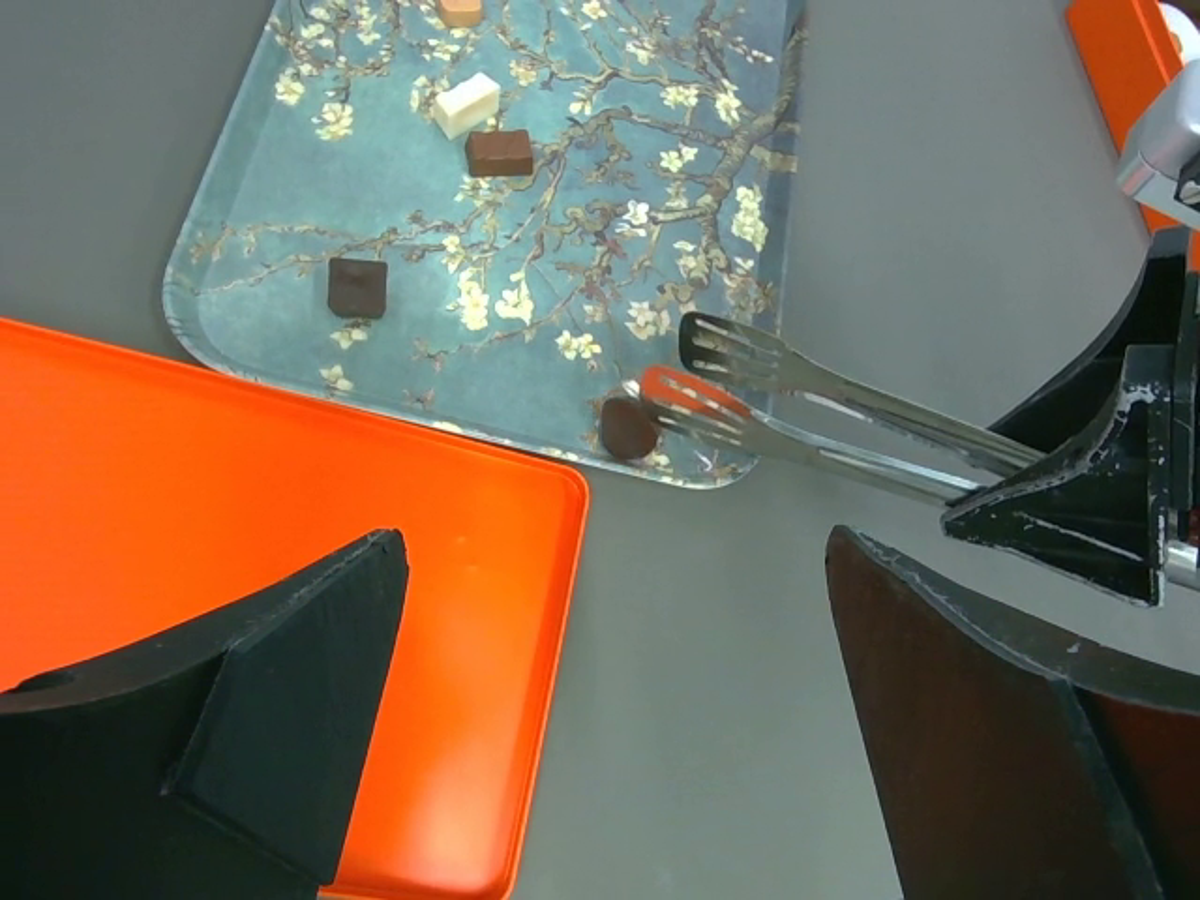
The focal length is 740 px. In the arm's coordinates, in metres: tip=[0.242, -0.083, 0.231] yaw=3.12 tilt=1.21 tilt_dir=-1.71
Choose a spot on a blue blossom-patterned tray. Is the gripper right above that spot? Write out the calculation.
Blue blossom-patterned tray: pixel (539, 289)
Spot straight below the gripper: (489, 632)
Offset right in the picture ≈ 0.016 m
Offset up in the picture ≈ 0.179 m
Picture right, in the arm's axes = (cos(yaw), sin(yaw)) = (cos(3.12), sin(3.12)) = (-1.000, 0.022)
Picture up, in the arm's axes = (-sin(yaw), cos(yaw)) = (-0.022, -1.000)
Move = offset right · picture right + offset up · picture up = 0.016 · (-1.000, 0.022) + 0.179 · (-0.022, -1.000) = (-0.020, -0.179) m
Goal = tip + move = (0.242, -0.083) + (-0.020, -0.179) = (0.222, -0.262) m
Distance to move = √((-0.020)² + (-0.179)²) = 0.180 m
Lined up (within 0.02 m)? 0.180 ≥ 0.02, so no
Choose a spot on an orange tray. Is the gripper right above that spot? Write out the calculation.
Orange tray: pixel (169, 488)
Spot straight below the gripper: (489, 632)
Offset right in the picture ≈ -0.144 m
Offset up in the picture ≈ 0.058 m
Picture right, in the arm's axes = (cos(yaw), sin(yaw)) = (cos(3.12), sin(3.12)) = (-1.000, 0.022)
Picture up, in the arm's axes = (-sin(yaw), cos(yaw)) = (-0.022, -1.000)
Move = offset right · picture right + offset up · picture up = -0.144 · (-1.000, 0.022) + 0.058 · (-0.022, -1.000) = (0.143, -0.061) m
Goal = tip + move = (0.242, -0.083) + (0.143, -0.061) = (0.385, -0.144) m
Distance to move = √(0.143² + (-0.061)²) = 0.155 m
Lined up (within 0.02 m)? 0.155 ≥ 0.02, so no
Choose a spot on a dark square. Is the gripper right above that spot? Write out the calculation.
Dark square: pixel (357, 280)
Spot straight below the gripper: (489, 632)
Offset right in the picture ≈ -0.076 m
Offset up in the picture ≈ 0.161 m
Picture right, in the arm's axes = (cos(yaw), sin(yaw)) = (cos(3.12), sin(3.12)) = (-1.000, 0.022)
Picture up, in the arm's axes = (-sin(yaw), cos(yaw)) = (-0.022, -1.000)
Move = offset right · picture right + offset up · picture up = -0.076 · (-1.000, 0.022) + 0.161 · (-0.022, -1.000) = (0.072, -0.163) m
Goal = tip + move = (0.242, -0.083) + (0.072, -0.163) = (0.314, -0.246) m
Distance to move = √(0.072² + (-0.163)²) = 0.178 m
Lined up (within 0.02 m)? 0.178 ≥ 0.02, so no
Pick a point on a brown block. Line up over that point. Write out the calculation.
Brown block: pixel (494, 150)
Spot straight below the gripper: (489, 632)
Offset right in the picture ≈ -0.014 m
Offset up in the picture ≈ 0.251 m
Picture right, in the arm's axes = (cos(yaw), sin(yaw)) = (cos(3.12), sin(3.12)) = (-1.000, 0.022)
Picture up, in the arm's axes = (-sin(yaw), cos(yaw)) = (-0.022, -1.000)
Move = offset right · picture right + offset up · picture up = -0.014 · (-1.000, 0.022) + 0.251 · (-0.022, -1.000) = (0.008, -0.251) m
Goal = tip + move = (0.242, -0.083) + (0.008, -0.251) = (0.250, -0.334) m
Distance to move = √(0.008² + (-0.251)²) = 0.251 m
Lined up already (within 0.02 m)? 0.251 ≥ 0.02, so no
